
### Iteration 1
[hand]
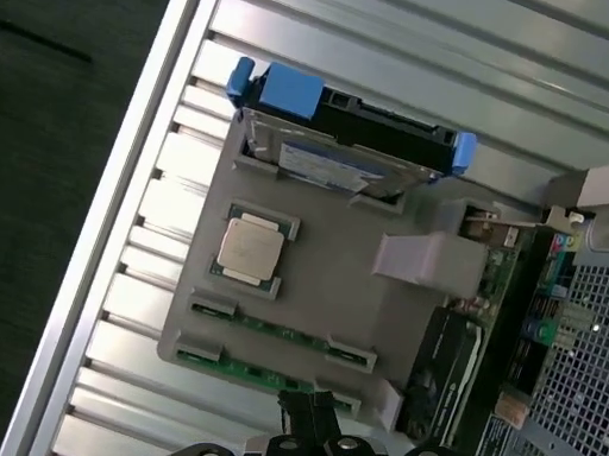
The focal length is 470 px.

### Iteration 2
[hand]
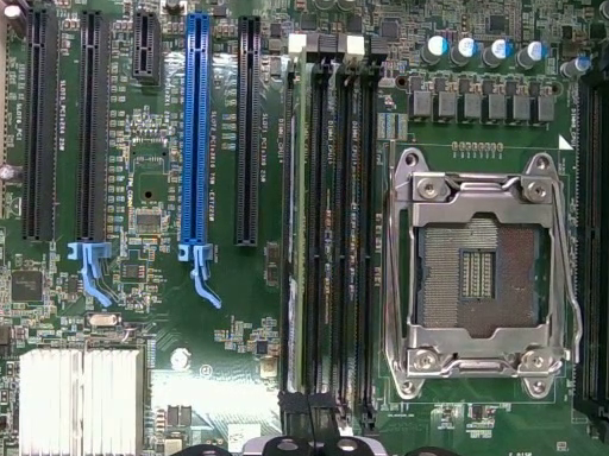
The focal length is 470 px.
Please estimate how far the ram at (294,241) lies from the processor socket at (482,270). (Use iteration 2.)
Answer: 7.9 centimeters
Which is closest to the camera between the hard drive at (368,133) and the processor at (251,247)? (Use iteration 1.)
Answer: the hard drive
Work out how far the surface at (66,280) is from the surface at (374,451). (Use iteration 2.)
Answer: 13.8 centimeters
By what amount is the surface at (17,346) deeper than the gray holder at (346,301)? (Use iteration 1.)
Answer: 79.4 centimeters
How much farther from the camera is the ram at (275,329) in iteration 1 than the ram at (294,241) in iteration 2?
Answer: 16.3 centimeters
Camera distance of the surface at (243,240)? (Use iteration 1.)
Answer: 35.1 centimeters
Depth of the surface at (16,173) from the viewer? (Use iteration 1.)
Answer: 118.4 centimeters
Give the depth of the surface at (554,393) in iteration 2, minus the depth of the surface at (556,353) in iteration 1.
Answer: -12.0 centimeters
